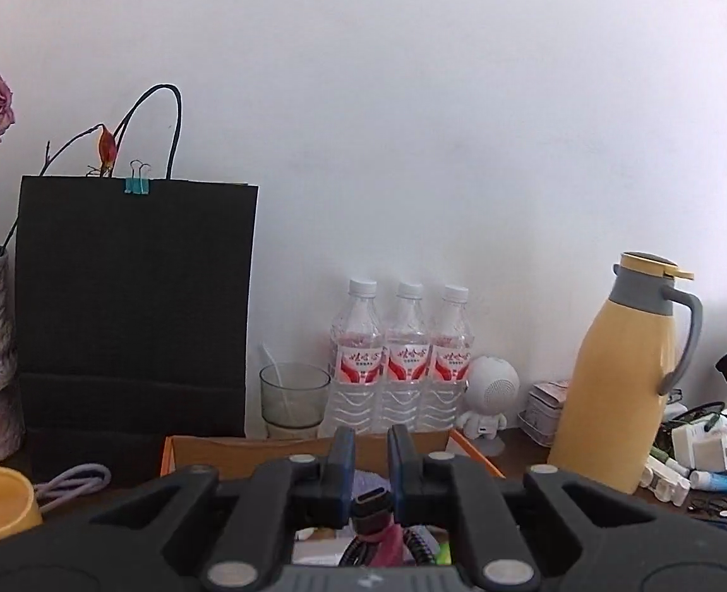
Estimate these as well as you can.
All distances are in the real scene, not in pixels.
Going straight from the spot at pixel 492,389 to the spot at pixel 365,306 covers 0.21 meters.
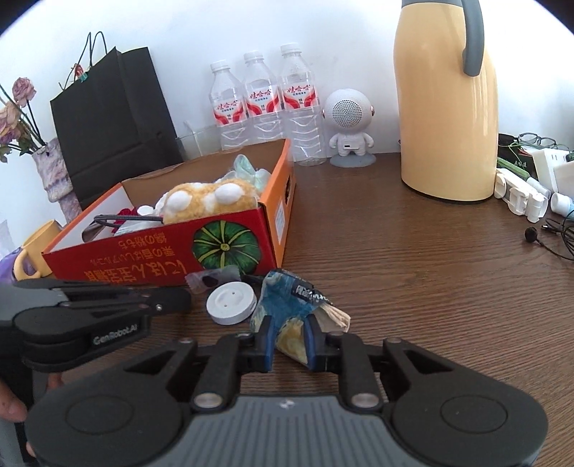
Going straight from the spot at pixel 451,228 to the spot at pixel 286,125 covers 0.31 meters.
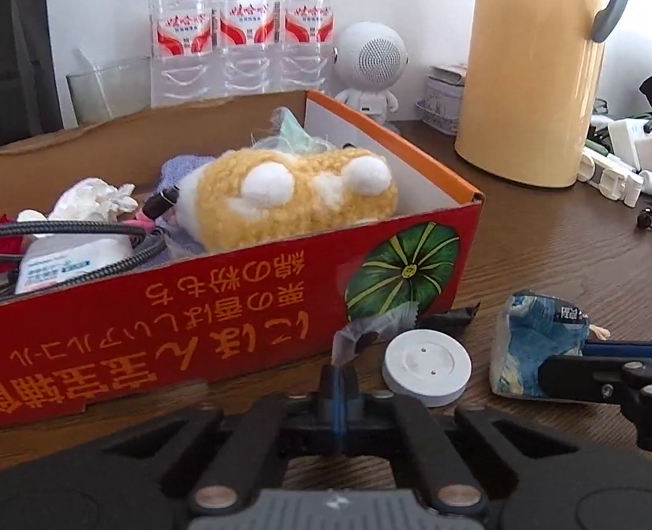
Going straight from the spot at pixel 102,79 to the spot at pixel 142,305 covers 0.31 meters.
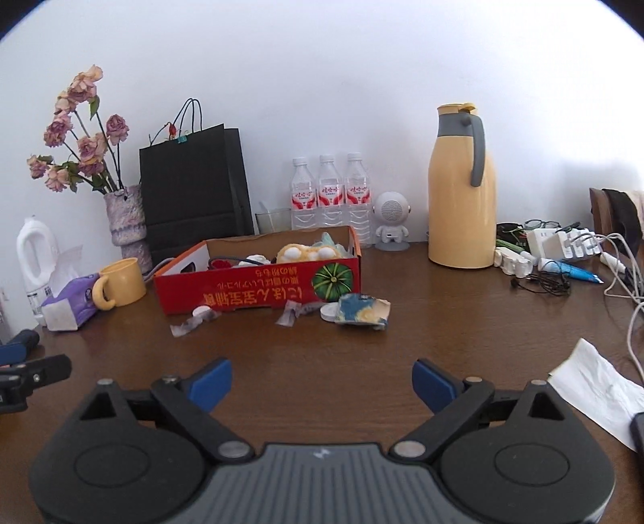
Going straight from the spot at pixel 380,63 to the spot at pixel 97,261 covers 1.04 meters.
